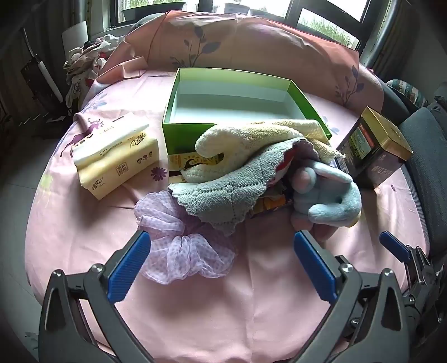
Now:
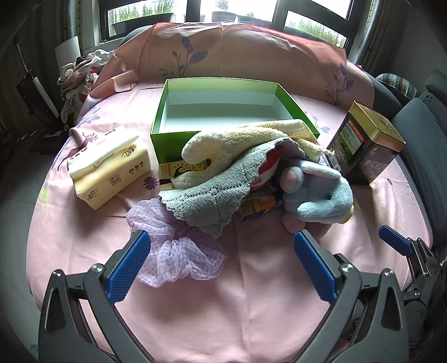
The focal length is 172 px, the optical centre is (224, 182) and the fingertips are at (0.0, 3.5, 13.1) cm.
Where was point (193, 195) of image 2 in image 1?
[207, 191]
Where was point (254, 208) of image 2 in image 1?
[264, 206]
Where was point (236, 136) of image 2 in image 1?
[254, 132]
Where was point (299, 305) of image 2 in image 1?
[303, 304]
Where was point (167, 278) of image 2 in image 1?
[177, 275]
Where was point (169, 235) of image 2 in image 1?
[179, 231]
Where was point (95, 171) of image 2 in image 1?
[102, 160]
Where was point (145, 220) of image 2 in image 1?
[155, 214]
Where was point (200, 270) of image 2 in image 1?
[210, 268]
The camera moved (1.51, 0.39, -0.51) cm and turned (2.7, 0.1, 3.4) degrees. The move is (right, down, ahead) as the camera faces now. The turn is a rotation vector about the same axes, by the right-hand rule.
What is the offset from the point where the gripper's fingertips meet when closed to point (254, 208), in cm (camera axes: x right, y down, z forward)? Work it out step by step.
Match in image 1: (264, 206)
Lens distortion: too large to triangulate
Depth: about 21.6 cm
Right of the camera = (x - centre x) * depth / focal length = (254 - 224) * 21.6 / 172 = 3.8 cm
Down from the camera = (y - centre y) * depth / focal length = (208 - 182) * 21.6 / 172 = 3.3 cm
Offset = (right, down, depth) - fingertips = (3.8, 3.3, 21.6) - (0.0, 3.5, 13.1) = (3.8, -0.2, 8.5) cm
Would the fingertips close on that exact spot? no
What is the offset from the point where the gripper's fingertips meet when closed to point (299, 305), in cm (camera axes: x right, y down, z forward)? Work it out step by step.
Match in image 1: (303, 304)
Lens distortion: too large to triangulate
Depth: about 16.0 cm
Right of the camera: about 9.5 cm
Down from the camera: about 15.6 cm
Offset = (right, down, depth) - fingertips = (9.5, 15.6, 16.0) - (0.0, 3.5, 13.1) = (9.5, 12.1, 2.9) cm
Would the fingertips close on that exact spot? no
